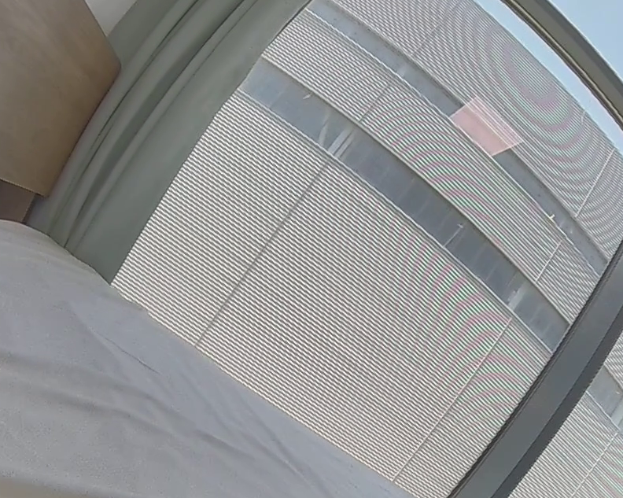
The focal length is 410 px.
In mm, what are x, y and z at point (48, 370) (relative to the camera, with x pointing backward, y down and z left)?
(-391, 122, 297)

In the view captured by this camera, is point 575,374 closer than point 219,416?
No

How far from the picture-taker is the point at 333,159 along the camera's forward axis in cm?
122.7

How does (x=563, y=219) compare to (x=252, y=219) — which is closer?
(x=252, y=219)

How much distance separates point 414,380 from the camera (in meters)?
1.229

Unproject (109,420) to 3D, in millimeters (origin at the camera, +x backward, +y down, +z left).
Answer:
(-383, 177, 221)

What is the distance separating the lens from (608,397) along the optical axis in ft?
4.126

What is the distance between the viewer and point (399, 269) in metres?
1.240

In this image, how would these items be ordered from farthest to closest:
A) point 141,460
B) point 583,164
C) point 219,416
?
point 583,164, point 219,416, point 141,460

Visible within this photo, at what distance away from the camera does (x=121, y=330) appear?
0.706 meters

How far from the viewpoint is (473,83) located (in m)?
1.342

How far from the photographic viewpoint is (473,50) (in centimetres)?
135.5

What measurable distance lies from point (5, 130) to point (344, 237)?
34.95 inches

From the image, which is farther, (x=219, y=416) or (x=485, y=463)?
(x=485, y=463)

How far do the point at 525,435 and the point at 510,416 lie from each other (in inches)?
3.97

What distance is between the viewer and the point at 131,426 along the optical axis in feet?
1.332

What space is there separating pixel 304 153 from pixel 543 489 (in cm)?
140.4

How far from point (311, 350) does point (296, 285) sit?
0.643 ft

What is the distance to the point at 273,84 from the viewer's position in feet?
3.974

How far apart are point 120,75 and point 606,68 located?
1.658 m

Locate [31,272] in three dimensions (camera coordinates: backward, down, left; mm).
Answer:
(-646, 18, 498)

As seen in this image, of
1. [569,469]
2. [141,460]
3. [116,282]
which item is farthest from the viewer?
[569,469]

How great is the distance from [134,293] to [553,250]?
54.34 inches
